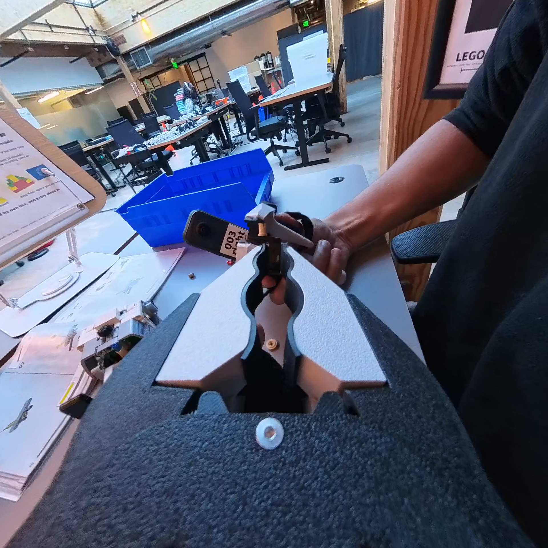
How much farther the white desk located at <326, 189> is than the partly built grey lego model located at <118, 335> from the camera: 27.5 centimeters.
The estimated distance from the partly built grey lego model located at <118, 335> to the white desk located at <326, 189> is 46.9 centimeters.
Relative to the camera, the stand located at <38, 192> sits at a depth of 41.1 centimeters.
The range from the camera to the spot at pixel <344, 331> is 8.0 centimeters.
Judging by eye, the tan pin located at <261, 229> is 14.6 centimeters from the camera.
